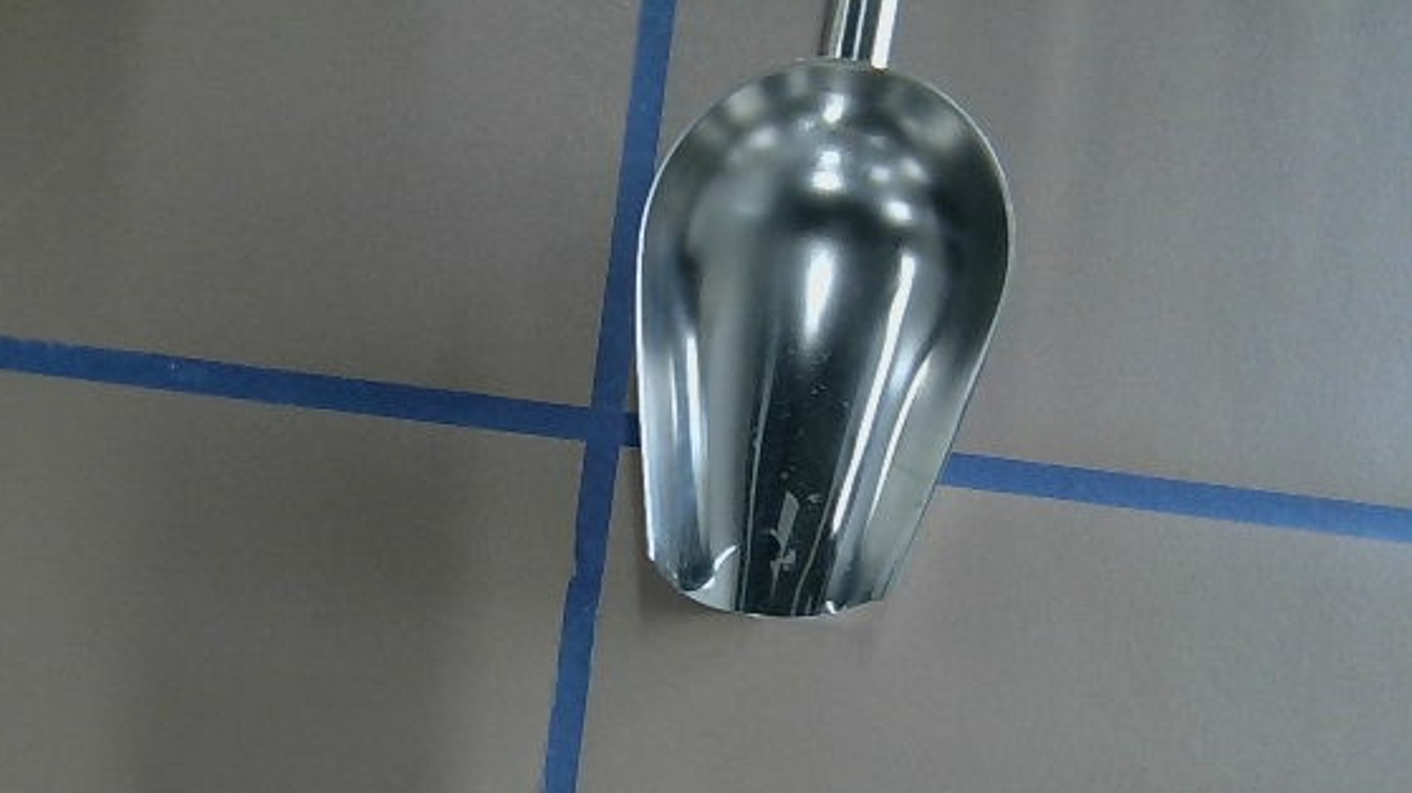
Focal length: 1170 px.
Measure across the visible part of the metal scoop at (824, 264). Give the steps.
Real span ~ 17.9 cm
Edge pixels: (815, 613), (832, 5)
Span in pixels = sqrt((832 - 815)**2 + (613 - 5)**2) = 608 px
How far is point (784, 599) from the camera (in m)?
0.327
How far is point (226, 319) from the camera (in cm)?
33.8
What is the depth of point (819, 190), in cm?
30.3
